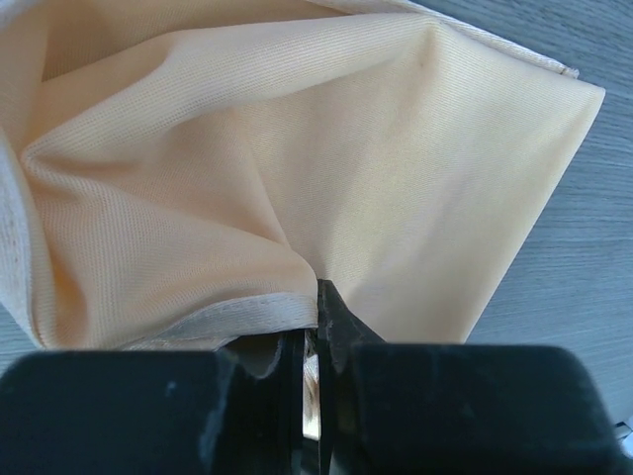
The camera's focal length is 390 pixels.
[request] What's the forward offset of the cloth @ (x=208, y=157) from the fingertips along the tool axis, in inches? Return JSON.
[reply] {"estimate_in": 0.3}
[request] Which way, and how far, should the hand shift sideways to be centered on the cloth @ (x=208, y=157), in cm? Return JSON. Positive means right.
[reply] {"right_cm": -2.8}
